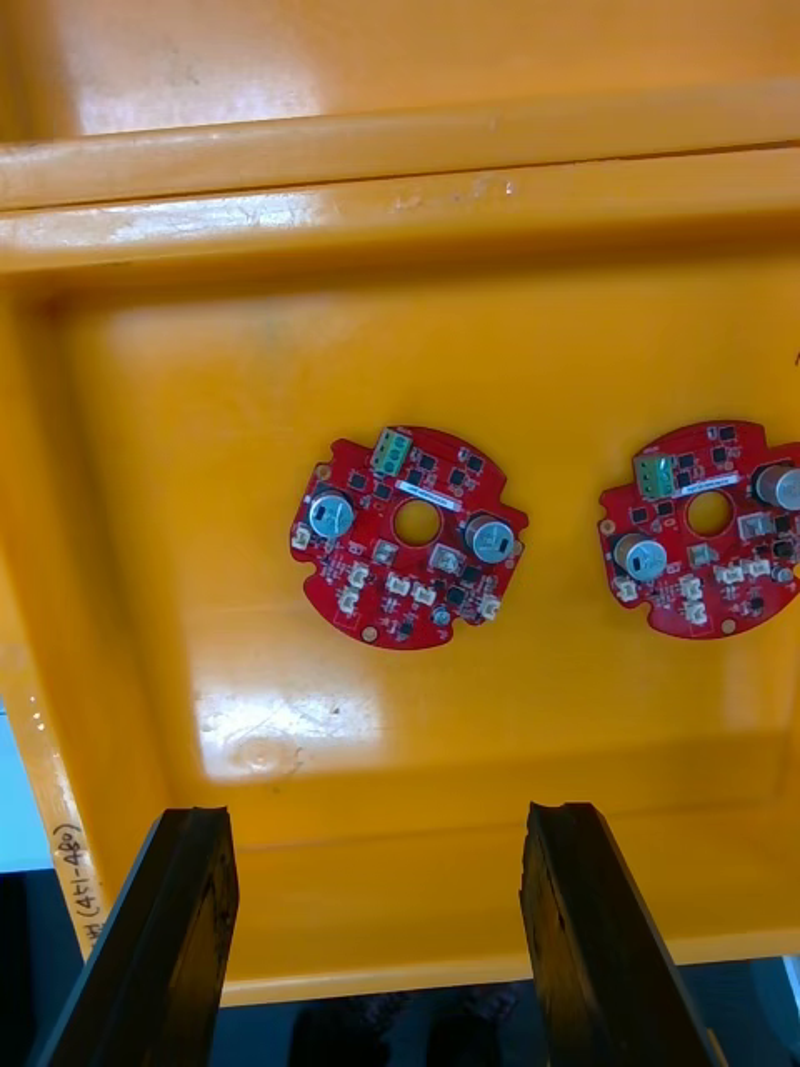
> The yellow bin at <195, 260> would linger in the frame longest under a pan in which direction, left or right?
left
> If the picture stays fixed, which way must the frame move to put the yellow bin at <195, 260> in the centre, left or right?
left
